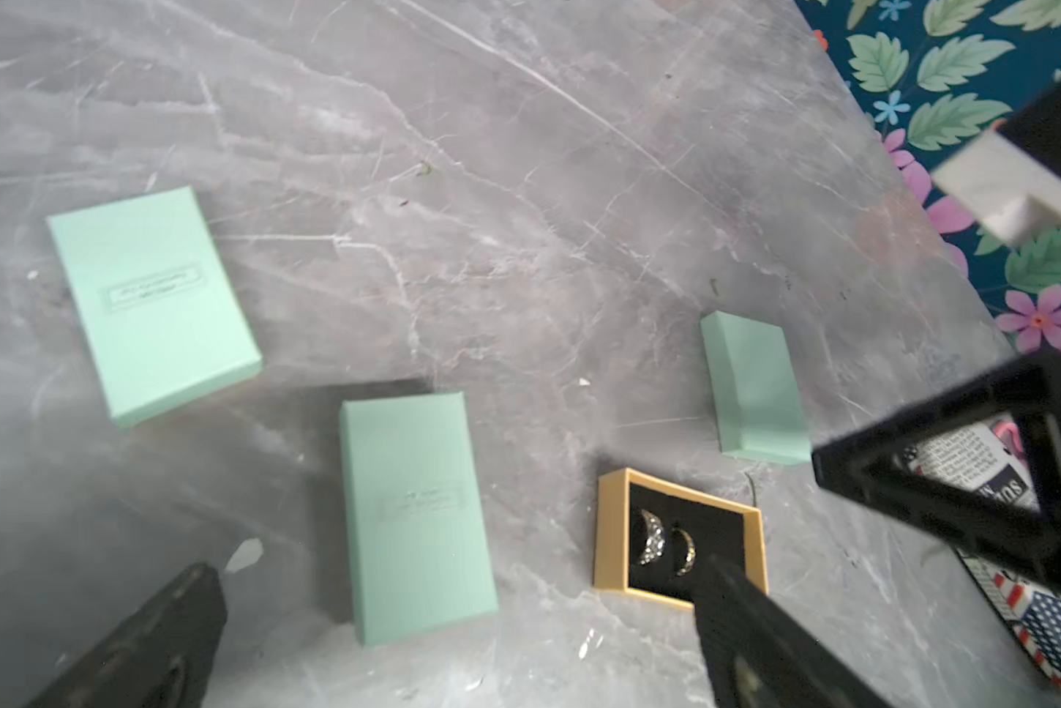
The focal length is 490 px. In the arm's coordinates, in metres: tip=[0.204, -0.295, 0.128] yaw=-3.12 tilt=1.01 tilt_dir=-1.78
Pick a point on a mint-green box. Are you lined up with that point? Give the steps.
Mint-green box: at (414, 517)
Going straight down, the gripper lands at: (378, 592)
Offset right in the picture ≈ 0.011 m
Offset up in the picture ≈ 0.023 m
Picture right, in the arm's axes = (cos(yaw), sin(yaw)) = (cos(-3.12), sin(-3.12)) = (-1.000, -0.022)
Picture up, in the arm's axes = (-sin(yaw), cos(yaw)) = (0.022, -1.000)
Move = offset right × picture right + offset up × picture up = 0.011 × (-1.000, -0.022) + 0.023 × (0.022, -1.000) = (-0.010, -0.023) m
Target = tip + move = (0.204, -0.295) + (-0.010, -0.023) = (0.194, -0.318) m
Distance to move = √((-0.010)² + (-0.023)²) = 0.025 m
Lined up (within 0.02 m)? 0.025 ≥ 0.02, so no
